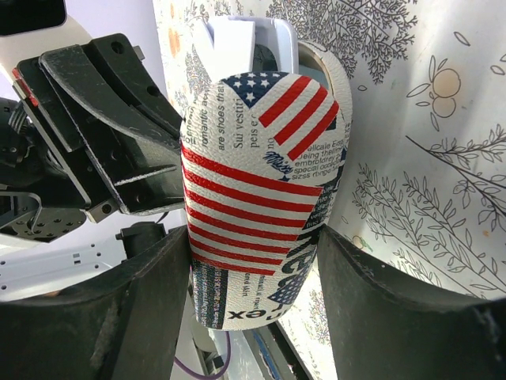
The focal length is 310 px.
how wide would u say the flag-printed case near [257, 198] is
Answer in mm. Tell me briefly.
In reality, the flag-printed case near [257, 198] is 58 millimeters wide.
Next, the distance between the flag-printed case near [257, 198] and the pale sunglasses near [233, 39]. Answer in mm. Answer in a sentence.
The direct distance between the flag-printed case near [257, 198] and the pale sunglasses near [233, 39] works out to 64 millimeters.
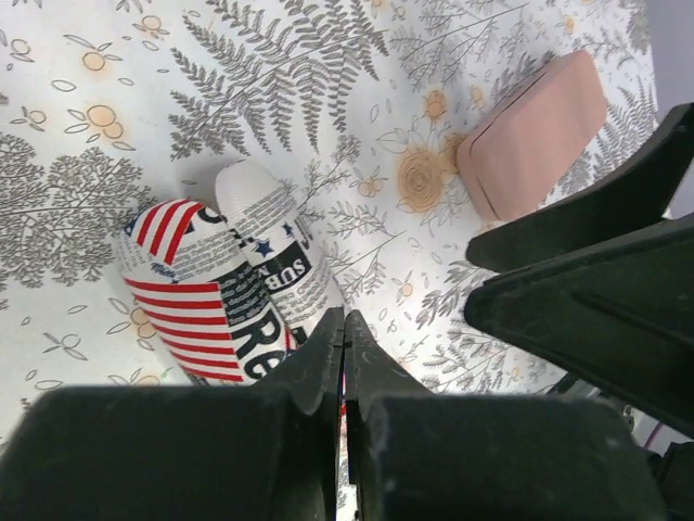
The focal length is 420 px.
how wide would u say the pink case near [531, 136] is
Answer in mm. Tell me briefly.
In reality, the pink case near [531, 136] is 77 millimeters wide.
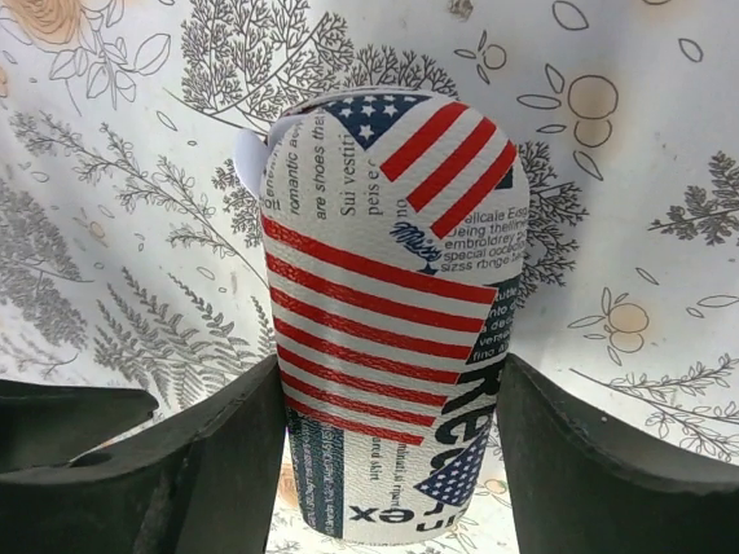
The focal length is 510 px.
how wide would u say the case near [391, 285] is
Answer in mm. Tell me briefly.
In reality, the case near [391, 285] is 57 millimeters wide.
